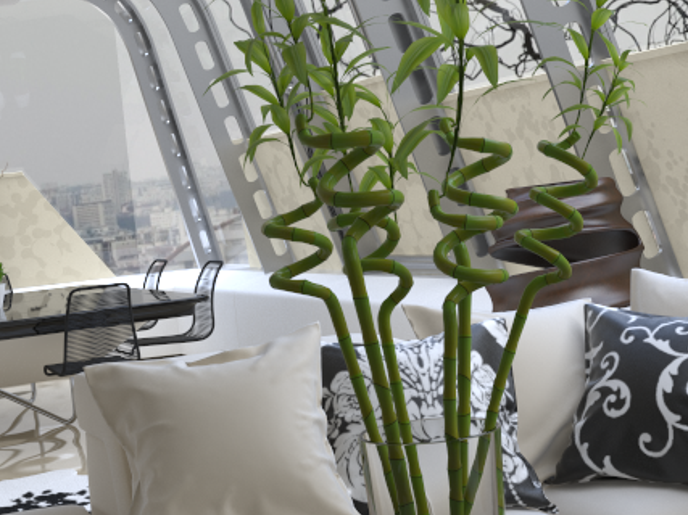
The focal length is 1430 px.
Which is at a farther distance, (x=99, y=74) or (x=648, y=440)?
(x=99, y=74)

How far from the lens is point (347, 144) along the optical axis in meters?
1.89

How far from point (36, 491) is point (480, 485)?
513 cm

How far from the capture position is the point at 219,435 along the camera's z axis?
11.0ft

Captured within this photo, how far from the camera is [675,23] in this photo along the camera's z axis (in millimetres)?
5833

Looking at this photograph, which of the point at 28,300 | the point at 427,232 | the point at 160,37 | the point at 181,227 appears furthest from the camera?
the point at 181,227

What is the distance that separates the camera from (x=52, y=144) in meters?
12.0

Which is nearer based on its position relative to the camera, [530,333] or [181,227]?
[530,333]

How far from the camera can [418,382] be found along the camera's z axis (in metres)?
3.56

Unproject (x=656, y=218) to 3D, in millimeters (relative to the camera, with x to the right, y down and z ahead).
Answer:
(1379, -178, 6421)

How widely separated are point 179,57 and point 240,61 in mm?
492

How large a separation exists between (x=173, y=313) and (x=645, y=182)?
3.02 m

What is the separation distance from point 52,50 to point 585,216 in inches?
291

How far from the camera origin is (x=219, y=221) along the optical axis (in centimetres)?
1208

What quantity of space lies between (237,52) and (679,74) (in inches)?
192

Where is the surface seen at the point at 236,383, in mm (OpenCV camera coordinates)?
(-260, 302, 3432)

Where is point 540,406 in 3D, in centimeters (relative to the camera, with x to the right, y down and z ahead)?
(51, 38, 376)

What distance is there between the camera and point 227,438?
3.34 metres

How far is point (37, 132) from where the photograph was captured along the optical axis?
469 inches

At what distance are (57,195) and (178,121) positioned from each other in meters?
1.23

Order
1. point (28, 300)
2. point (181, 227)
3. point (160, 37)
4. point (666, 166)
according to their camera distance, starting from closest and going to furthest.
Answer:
point (666, 166) < point (28, 300) < point (160, 37) < point (181, 227)

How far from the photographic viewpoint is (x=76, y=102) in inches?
468

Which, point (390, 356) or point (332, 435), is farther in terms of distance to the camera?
point (332, 435)
